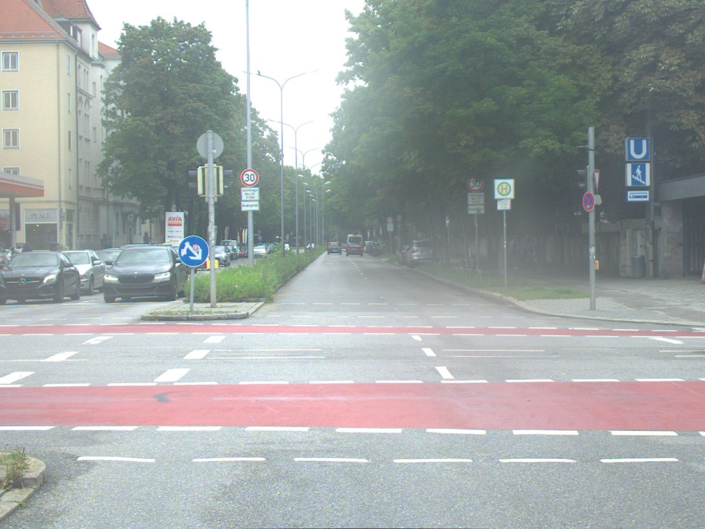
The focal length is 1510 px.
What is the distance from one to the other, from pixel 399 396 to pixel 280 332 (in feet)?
33.2

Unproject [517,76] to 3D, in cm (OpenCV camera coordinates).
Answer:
(560, -632, 5111)

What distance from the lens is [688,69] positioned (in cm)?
4540

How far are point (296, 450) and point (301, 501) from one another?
1.90 m

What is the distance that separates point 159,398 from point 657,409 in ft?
15.3

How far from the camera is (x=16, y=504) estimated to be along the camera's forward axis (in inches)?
332

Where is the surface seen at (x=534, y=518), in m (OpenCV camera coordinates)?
(1.00, 1.38, 8.30)

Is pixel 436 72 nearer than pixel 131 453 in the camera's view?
No

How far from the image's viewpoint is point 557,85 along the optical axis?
1951 inches

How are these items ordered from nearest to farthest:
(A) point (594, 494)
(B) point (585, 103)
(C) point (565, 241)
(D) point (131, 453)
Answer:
(A) point (594, 494)
(D) point (131, 453)
(B) point (585, 103)
(C) point (565, 241)

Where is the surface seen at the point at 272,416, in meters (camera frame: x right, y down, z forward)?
(-0.69, 1.29, 12.92)

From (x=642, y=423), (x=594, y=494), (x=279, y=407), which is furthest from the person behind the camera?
(x=279, y=407)

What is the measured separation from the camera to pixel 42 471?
30.2 feet

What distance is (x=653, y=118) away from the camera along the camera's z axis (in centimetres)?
4857

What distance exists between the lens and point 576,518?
8.28 meters

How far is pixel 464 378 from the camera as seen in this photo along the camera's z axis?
16.5 metres

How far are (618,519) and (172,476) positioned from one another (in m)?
2.92

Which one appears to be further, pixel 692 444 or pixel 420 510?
pixel 692 444

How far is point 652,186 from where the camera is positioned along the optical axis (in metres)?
52.4

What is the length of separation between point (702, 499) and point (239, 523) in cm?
282

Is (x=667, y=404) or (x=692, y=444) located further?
(x=667, y=404)

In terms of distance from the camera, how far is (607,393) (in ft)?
48.4

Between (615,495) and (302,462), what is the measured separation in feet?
7.38
